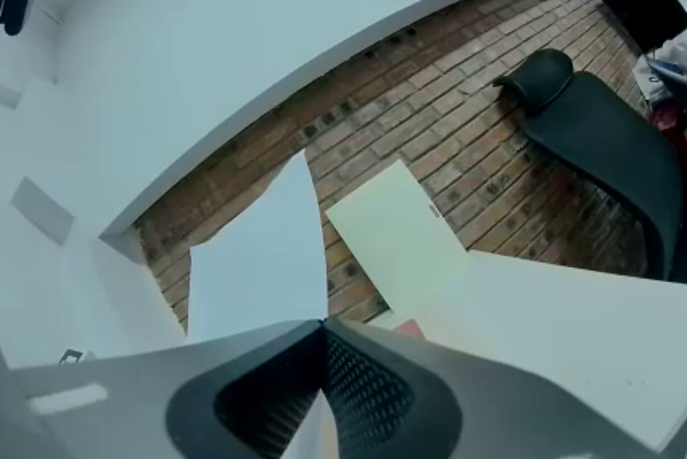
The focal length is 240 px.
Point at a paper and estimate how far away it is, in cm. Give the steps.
Position in the image: (396, 234)
Endpoints: (363, 267), (438, 214)
Size in pixels = √((438 − 363)² + (267 − 214)²) = 92 px
Real size ≈ 23.0 cm
Depth = focal length × real size ÷ size in pixels = 240 × 23.0 ÷ 92 = 60.0 cm
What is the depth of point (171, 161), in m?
0.61
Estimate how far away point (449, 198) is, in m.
0.65
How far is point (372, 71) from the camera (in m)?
0.72
